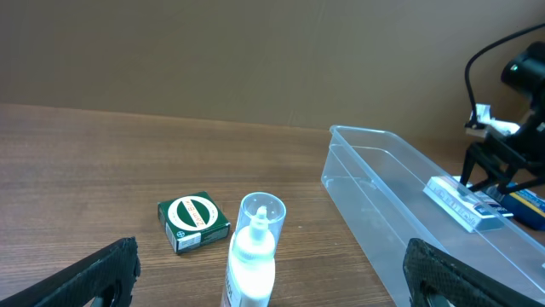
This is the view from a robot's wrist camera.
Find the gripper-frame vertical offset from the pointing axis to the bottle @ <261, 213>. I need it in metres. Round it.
down by 0.04 m
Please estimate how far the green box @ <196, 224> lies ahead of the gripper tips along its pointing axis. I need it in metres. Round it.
0.17 m
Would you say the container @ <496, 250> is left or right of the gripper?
right
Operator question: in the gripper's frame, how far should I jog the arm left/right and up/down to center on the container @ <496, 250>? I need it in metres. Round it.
right by 0.26 m, down by 0.16 m
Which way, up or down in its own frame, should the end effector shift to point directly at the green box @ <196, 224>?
down
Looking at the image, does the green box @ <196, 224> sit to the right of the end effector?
nope
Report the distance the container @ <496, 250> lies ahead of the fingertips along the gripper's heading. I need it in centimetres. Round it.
16 cm
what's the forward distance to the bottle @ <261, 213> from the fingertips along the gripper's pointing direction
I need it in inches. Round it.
3 in
